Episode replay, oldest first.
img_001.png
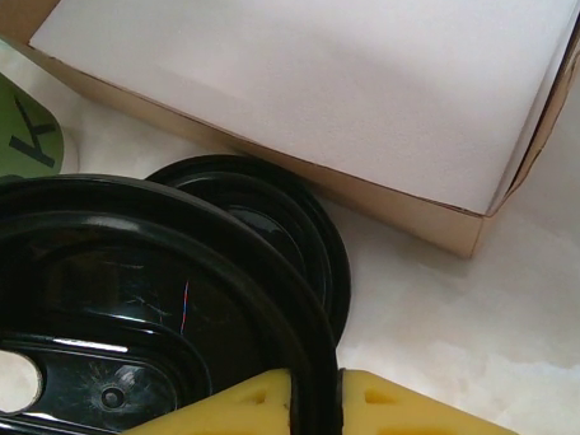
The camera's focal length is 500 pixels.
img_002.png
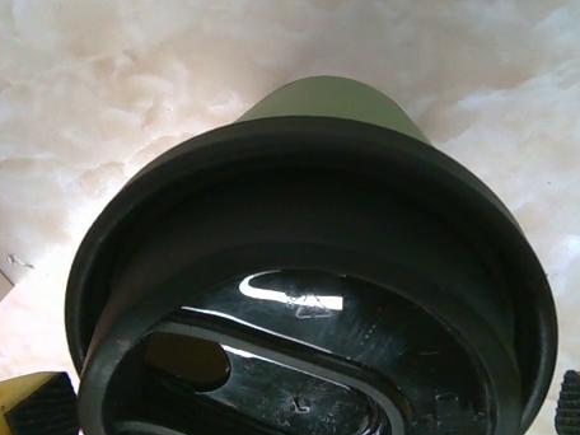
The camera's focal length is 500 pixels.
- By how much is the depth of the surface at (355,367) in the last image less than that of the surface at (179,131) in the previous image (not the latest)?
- 12.9 cm
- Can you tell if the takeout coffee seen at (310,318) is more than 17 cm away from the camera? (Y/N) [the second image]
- N
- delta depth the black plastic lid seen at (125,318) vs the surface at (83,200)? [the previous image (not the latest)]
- 2.5 cm
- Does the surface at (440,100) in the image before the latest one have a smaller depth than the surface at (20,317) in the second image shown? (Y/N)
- Y
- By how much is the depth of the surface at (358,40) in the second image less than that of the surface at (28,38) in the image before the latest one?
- 4.8 cm
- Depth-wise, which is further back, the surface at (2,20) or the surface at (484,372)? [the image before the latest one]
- The surface at (2,20)
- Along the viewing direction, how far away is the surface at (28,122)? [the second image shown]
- 19.5 cm
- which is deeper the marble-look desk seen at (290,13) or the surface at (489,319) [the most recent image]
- The marble-look desk seen at (290,13)
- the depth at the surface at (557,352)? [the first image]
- 16.8 cm
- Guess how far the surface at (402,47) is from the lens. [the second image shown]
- 16.7 cm
